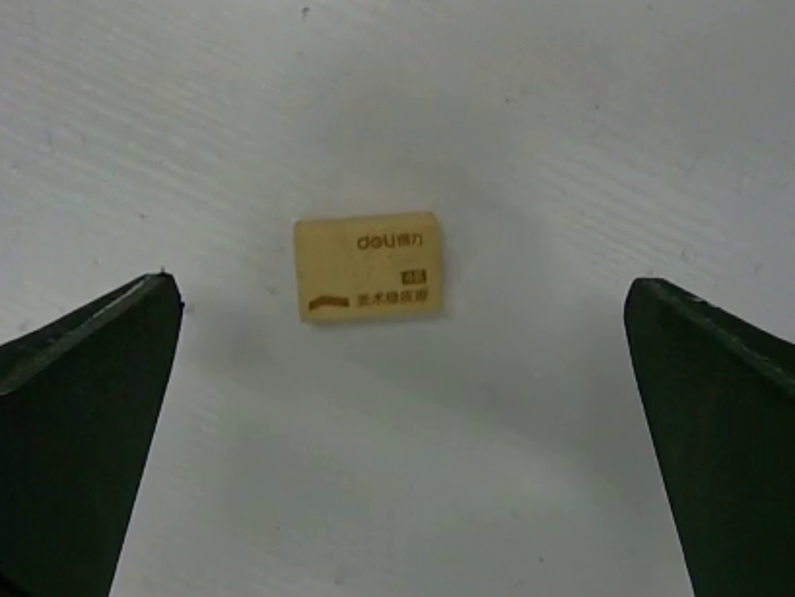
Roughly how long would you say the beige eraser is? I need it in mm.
32 millimeters
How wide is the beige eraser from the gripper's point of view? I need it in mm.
23 millimeters
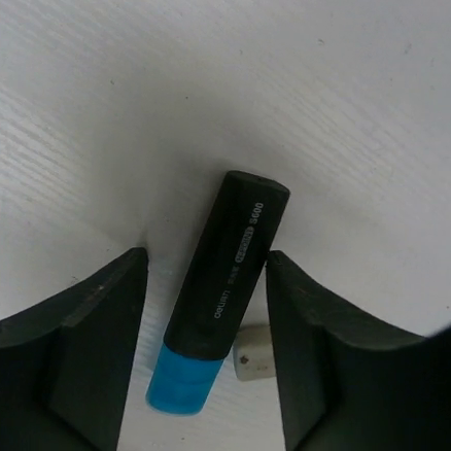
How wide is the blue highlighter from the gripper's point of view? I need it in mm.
25 millimeters
